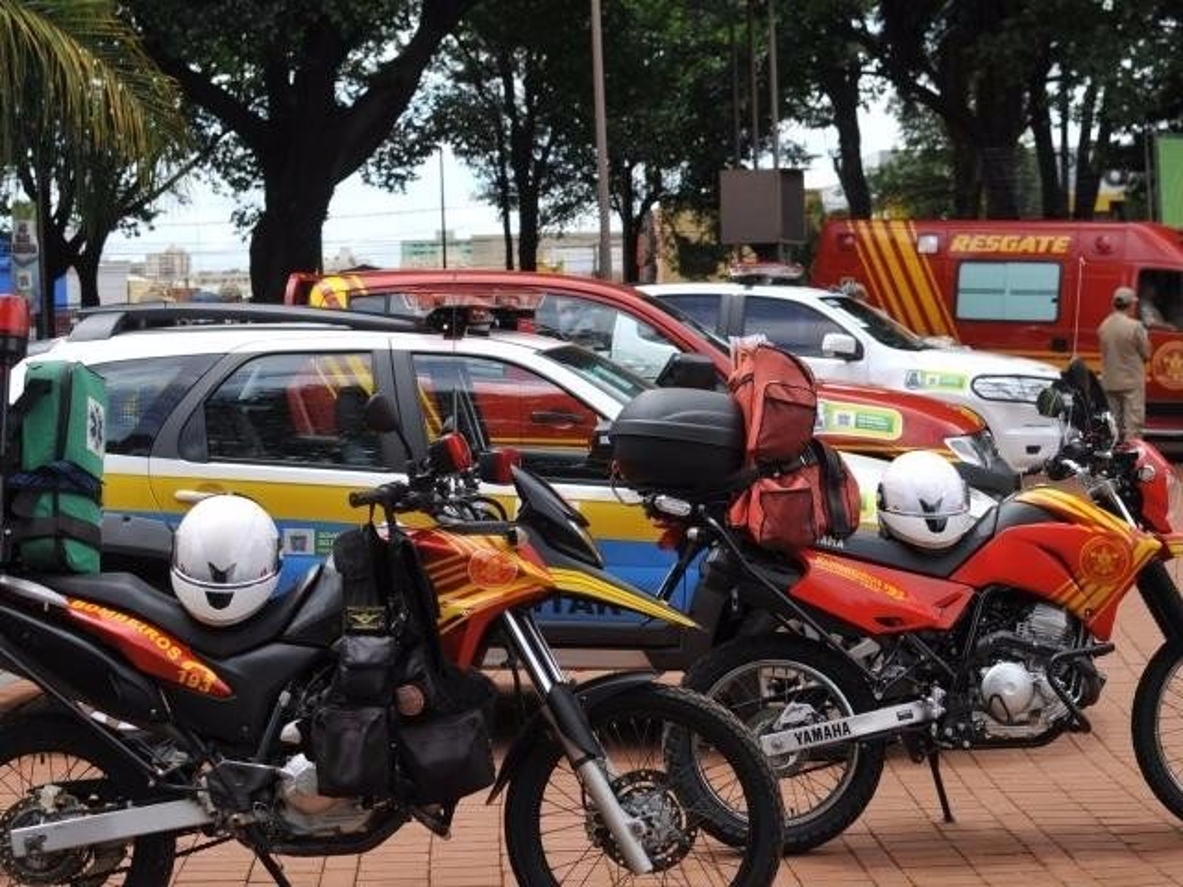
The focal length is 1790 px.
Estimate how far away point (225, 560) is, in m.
4.312
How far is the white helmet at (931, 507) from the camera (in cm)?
531.2
